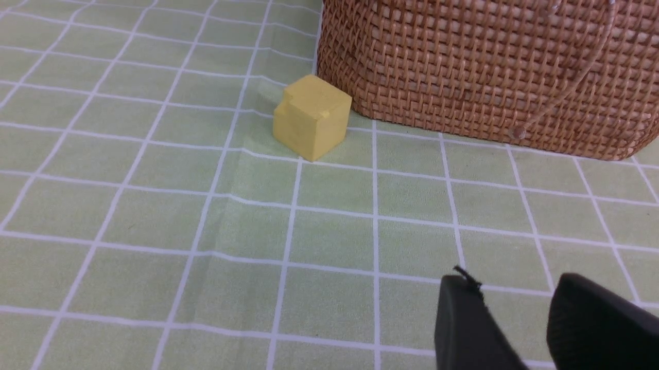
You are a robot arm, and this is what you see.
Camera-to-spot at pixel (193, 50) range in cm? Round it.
36

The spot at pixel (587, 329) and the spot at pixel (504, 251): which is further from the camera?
spot at pixel (504, 251)

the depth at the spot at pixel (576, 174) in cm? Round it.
32

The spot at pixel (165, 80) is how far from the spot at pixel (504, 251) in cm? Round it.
26

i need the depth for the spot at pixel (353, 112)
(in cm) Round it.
34

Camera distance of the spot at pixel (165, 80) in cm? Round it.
33

